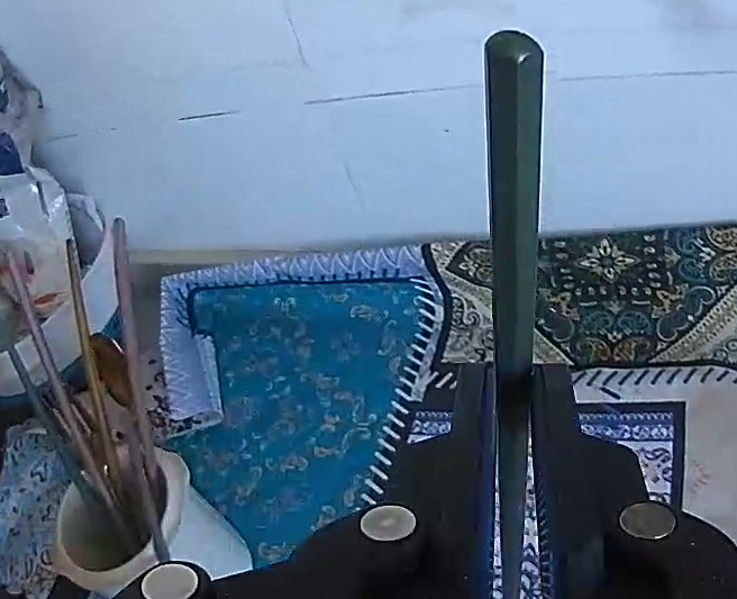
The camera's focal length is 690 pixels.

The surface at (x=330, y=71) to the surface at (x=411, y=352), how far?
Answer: Roughly 19.9 centimeters
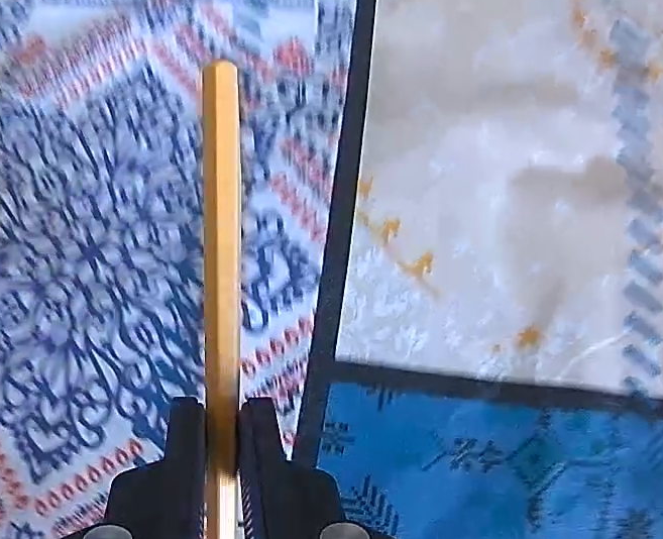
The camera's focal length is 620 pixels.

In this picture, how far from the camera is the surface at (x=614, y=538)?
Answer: Roughly 16.2 centimeters
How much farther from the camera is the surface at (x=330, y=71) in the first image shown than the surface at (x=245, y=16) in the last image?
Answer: 18.5 centimeters
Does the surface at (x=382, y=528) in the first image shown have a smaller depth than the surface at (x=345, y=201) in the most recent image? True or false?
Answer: True
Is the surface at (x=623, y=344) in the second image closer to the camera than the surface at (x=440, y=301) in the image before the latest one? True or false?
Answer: True
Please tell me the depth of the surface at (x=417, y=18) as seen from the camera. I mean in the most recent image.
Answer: Roughly 21.8 centimeters
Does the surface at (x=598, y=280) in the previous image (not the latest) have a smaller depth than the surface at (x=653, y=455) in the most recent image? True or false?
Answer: False
